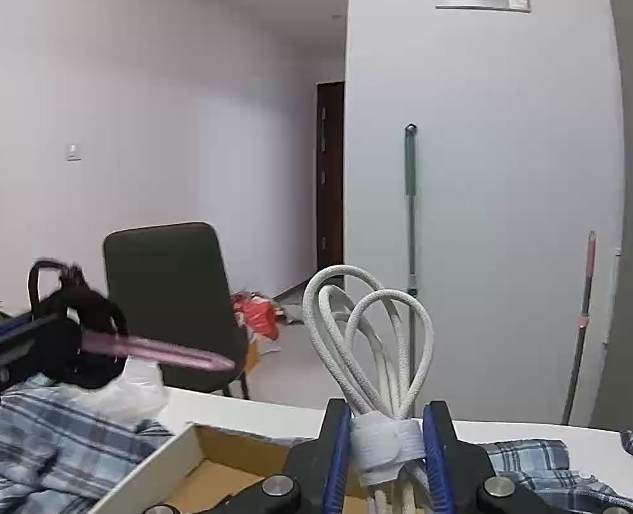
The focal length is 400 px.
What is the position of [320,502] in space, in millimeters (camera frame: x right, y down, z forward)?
(-1, 51, 71)

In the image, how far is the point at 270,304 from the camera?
254.8 cm

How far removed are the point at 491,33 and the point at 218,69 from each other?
2.025 meters

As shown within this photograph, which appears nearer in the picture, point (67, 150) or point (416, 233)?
point (416, 233)

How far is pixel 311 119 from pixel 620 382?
12.474 feet

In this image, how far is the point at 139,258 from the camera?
990mm

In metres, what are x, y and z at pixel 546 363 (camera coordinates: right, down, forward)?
(0.780, 0.351, 1.140)

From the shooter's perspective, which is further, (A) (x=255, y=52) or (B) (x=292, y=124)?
(B) (x=292, y=124)

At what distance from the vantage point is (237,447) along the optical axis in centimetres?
29.3

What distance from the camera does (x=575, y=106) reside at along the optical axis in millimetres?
998

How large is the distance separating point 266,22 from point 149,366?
129.24 inches

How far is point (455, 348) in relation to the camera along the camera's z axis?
1.262 m

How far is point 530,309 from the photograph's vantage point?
1.145 metres

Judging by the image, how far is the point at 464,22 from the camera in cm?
110.0

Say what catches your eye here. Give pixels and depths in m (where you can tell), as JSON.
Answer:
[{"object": "blue plaid shirt", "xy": [627, 498]}, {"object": "dark chair", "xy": [172, 293], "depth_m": 1.022}, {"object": "coiled white cable", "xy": [377, 331]}]

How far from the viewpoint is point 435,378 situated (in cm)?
130.5

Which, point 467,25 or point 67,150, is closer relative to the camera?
point 467,25

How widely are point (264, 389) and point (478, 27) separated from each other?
191.0cm
